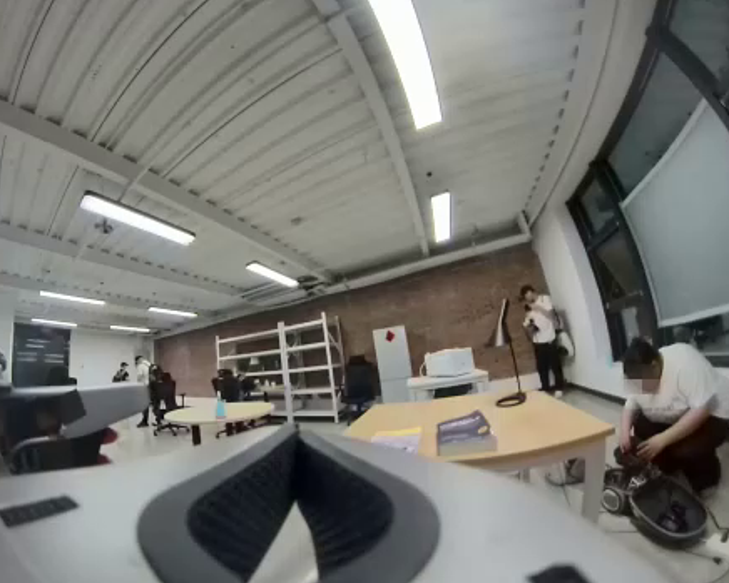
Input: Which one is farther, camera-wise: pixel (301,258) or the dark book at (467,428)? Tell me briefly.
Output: pixel (301,258)
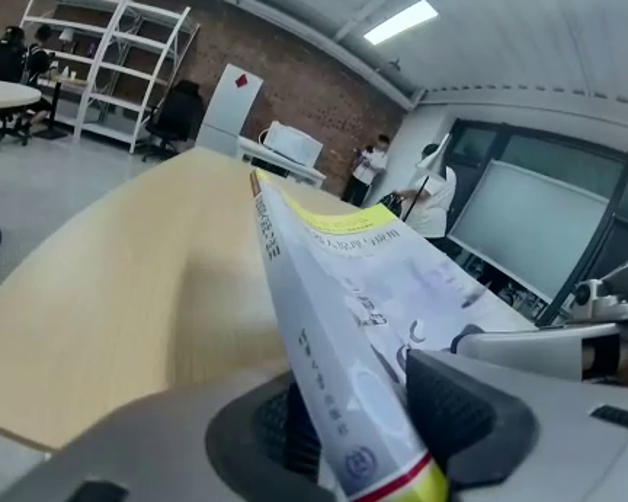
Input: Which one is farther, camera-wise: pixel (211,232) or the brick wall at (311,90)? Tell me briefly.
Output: the brick wall at (311,90)
